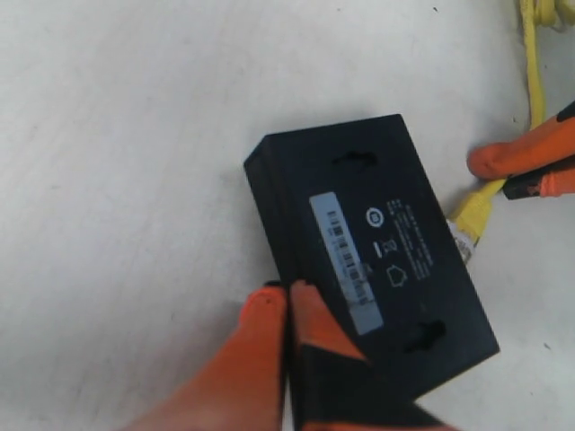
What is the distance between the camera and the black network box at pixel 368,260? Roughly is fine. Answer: 5 inches
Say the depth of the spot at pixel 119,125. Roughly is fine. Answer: 5 inches
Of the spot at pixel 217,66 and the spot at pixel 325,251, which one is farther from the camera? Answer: the spot at pixel 217,66
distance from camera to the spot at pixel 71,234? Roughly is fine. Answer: 5 inches
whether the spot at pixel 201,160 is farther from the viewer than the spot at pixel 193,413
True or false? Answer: true
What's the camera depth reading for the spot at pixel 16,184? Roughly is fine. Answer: 5 inches
